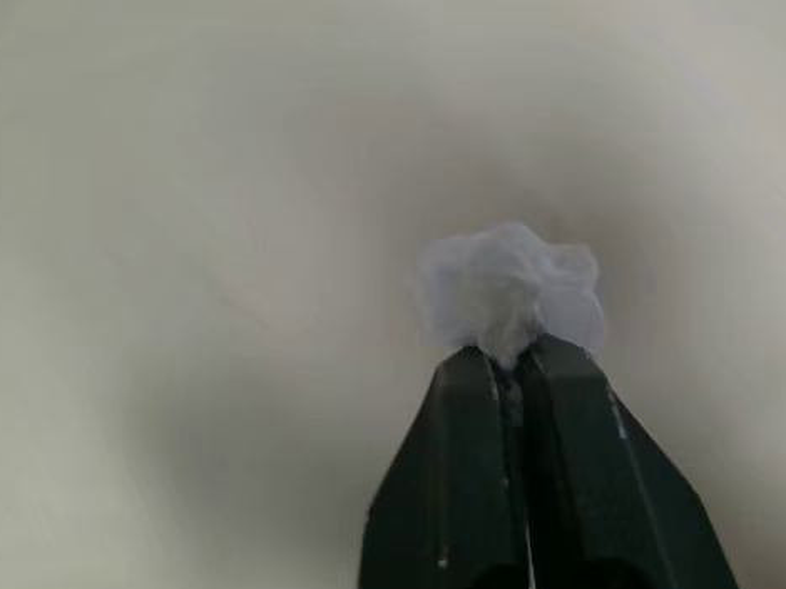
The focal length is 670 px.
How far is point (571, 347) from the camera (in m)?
0.084
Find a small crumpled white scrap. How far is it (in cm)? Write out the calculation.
Position in the image: (507, 288)
Edges: (422, 306), (596, 285)
Apparent span = sqrt((596 - 422)**2 + (306 - 285)**2) = 175 px
Real span ~ 2.6 cm
Depth = focal length * real span / apparent span = 670 * 2.6 / 175 = 10.0 cm
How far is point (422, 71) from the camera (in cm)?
12.4
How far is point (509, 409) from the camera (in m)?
0.081
